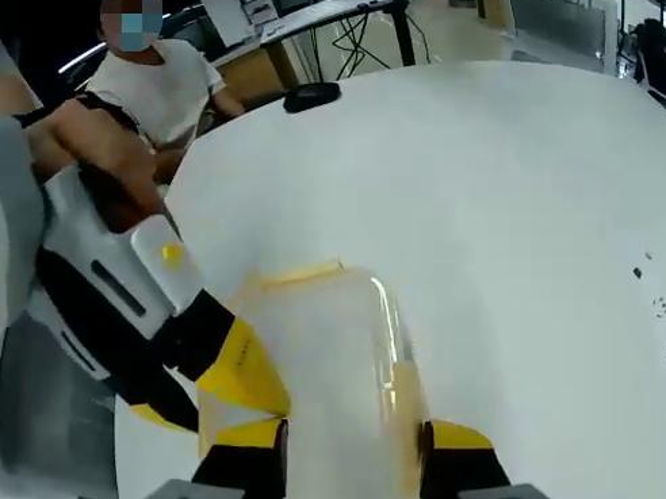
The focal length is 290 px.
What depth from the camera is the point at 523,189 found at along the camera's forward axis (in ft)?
0.768

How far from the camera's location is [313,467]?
6.24 inches

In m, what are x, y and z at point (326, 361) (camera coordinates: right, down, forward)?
(-0.005, 0.084, 0.203)

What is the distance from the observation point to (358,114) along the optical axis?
38.9cm

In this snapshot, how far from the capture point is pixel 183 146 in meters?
0.723

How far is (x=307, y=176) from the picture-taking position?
13.10 inches

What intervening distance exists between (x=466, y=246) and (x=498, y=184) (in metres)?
0.088

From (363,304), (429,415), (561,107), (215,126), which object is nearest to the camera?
(429,415)

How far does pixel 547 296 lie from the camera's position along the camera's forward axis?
0.568ft

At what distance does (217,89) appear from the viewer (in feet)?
2.594

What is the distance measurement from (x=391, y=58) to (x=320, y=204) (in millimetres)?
1815

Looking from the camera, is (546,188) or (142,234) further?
(546,188)

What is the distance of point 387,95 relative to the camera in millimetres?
405

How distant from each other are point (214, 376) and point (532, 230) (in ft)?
0.845

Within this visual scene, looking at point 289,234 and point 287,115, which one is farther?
point 287,115

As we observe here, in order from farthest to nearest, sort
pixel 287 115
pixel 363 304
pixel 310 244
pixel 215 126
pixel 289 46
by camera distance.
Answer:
pixel 289 46 → pixel 215 126 → pixel 287 115 → pixel 310 244 → pixel 363 304

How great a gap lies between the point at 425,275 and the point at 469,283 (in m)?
0.036

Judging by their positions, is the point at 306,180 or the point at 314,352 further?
the point at 306,180

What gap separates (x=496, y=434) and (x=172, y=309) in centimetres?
19.7

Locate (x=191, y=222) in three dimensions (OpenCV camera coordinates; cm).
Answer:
(-19.9, -4.2, 36.6)

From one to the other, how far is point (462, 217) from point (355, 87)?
13.85 inches

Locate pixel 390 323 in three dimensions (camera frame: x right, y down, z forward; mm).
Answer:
(43, 55, 204)

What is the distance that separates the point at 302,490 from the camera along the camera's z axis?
149 millimetres
